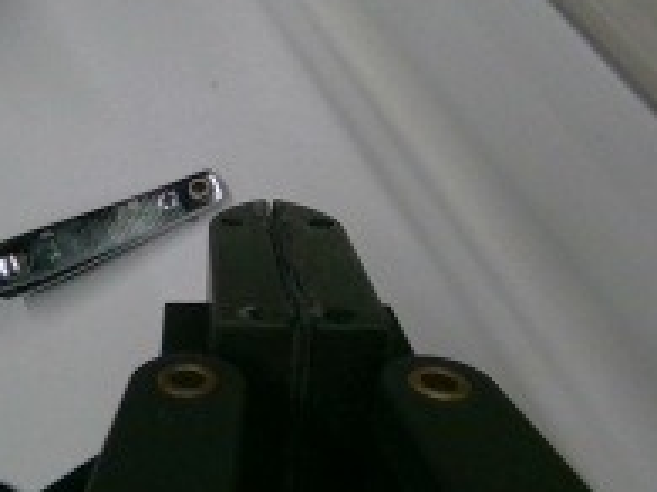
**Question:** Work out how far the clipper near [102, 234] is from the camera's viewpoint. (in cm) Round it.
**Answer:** 17cm

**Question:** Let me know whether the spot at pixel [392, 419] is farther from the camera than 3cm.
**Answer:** Yes

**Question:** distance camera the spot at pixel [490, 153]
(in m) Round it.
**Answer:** 0.18m

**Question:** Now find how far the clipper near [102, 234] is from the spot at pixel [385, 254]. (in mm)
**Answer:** 65mm

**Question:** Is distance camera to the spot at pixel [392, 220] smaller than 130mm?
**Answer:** No

